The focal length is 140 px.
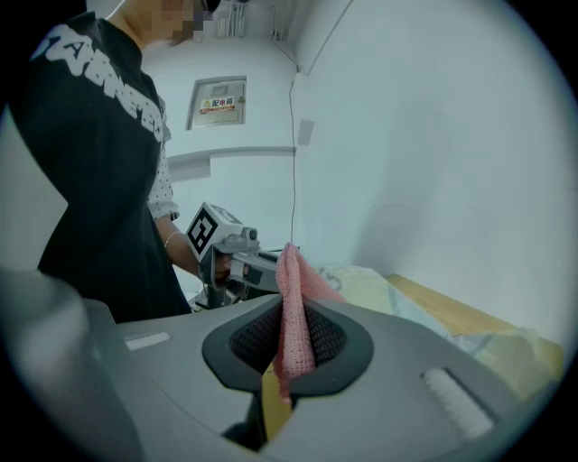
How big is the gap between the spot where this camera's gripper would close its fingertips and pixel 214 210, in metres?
0.141

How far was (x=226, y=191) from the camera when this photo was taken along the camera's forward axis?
3.099ft

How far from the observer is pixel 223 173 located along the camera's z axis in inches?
36.14

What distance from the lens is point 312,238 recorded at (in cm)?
109.1

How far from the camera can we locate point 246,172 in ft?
3.140

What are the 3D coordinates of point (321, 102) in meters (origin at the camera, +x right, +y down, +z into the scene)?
(0.206, -0.832, 0.702)

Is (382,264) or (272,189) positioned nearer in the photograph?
(382,264)

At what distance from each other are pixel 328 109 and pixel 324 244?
87.8 cm

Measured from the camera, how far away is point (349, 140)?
574 mm

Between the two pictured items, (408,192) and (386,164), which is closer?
(408,192)

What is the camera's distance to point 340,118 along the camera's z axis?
1.930ft

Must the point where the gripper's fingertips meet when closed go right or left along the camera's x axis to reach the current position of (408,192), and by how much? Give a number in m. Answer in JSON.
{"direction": "right", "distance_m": 0.390}

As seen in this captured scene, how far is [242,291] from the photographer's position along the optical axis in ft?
0.627

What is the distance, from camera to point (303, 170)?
1.041 meters

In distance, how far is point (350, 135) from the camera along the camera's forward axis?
0.557m

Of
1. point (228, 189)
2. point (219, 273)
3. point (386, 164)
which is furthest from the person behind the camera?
point (228, 189)

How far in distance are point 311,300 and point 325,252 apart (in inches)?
34.44

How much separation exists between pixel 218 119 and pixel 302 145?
71.8cm

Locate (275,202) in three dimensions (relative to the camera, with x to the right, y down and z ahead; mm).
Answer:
(-123, -195, 1042)

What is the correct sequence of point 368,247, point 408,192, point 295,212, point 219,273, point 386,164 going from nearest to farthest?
point 219,273, point 408,192, point 386,164, point 368,247, point 295,212

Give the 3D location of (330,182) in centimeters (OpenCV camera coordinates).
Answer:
(24.1, -27.1, 78.0)

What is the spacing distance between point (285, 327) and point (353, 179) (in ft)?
2.209

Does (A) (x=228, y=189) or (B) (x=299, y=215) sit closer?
(A) (x=228, y=189)

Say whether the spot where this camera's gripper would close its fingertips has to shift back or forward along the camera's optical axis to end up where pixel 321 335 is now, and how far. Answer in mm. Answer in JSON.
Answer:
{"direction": "back", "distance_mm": 40}

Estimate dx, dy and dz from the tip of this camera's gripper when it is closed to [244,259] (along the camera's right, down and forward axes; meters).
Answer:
(-0.050, -0.014, 0.053)

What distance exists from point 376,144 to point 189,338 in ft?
2.189

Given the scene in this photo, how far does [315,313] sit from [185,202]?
123.6 centimetres
